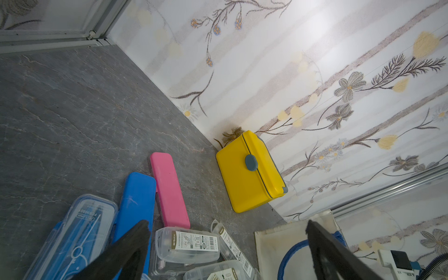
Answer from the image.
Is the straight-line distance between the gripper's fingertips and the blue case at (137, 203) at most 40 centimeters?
yep
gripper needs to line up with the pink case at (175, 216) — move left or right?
left
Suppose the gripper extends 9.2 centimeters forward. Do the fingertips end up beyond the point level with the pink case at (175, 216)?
nope
